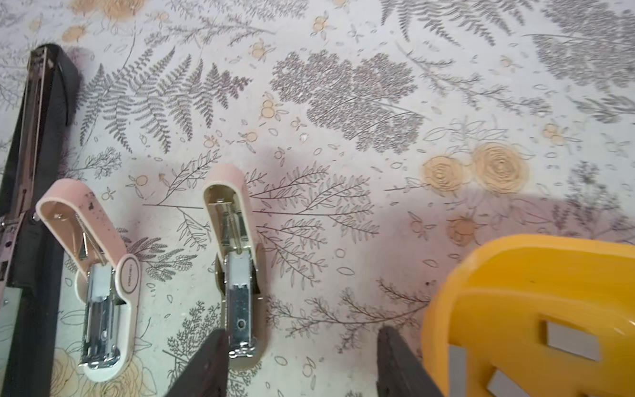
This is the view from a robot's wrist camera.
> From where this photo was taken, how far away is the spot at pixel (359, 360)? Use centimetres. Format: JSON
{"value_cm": 20.2}
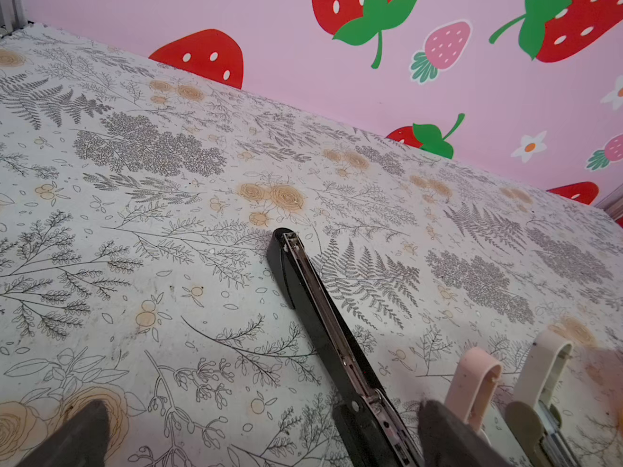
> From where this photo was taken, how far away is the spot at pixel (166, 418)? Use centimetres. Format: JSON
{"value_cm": 17.6}
